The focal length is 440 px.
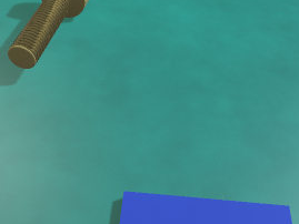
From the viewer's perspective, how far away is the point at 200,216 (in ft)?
0.836

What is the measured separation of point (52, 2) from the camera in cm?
36.1

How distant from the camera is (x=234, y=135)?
31.4 cm

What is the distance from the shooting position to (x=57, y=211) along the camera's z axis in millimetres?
259

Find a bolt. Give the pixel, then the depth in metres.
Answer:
(50, 14), 0.351 metres

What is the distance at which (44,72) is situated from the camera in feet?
1.126

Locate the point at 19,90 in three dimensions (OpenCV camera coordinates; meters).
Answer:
(-0.090, -0.015, 0.327)

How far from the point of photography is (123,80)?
1.134 ft

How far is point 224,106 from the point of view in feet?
1.102

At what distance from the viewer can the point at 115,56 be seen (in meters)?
0.366
